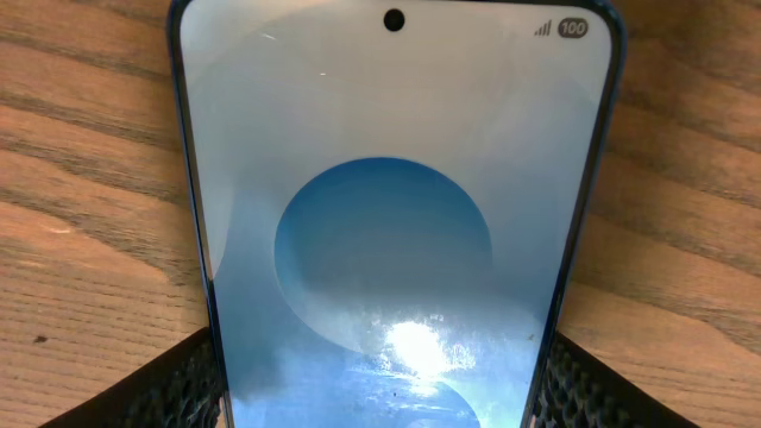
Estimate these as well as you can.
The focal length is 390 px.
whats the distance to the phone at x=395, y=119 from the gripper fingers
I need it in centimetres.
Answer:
5.7 cm away.
